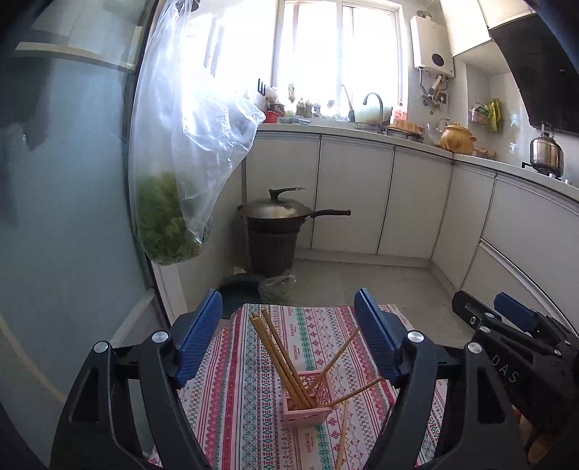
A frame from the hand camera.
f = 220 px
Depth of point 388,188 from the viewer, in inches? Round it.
44
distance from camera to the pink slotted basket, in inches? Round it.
11
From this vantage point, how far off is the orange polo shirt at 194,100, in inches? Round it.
not in frame
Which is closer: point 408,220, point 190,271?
point 190,271
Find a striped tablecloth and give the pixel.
253,397
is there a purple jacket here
no
